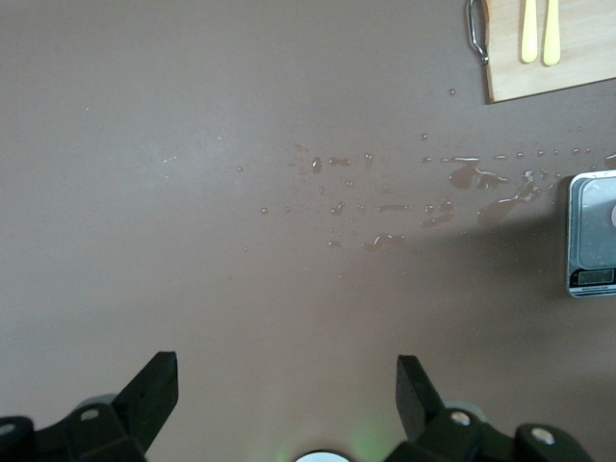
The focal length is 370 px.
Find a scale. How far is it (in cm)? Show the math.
Pixel: (592, 241)
Edge pixels: (590, 172), (590, 295)
Apparent size = 295 − 172 = 123 px
True size ≈ 20.2 cm
Distance = focal length × true size / apparent size = 370 × 20.2 / 123 = 60.8 cm
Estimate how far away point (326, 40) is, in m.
0.57
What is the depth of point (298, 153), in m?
0.60
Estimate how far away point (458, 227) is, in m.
0.62
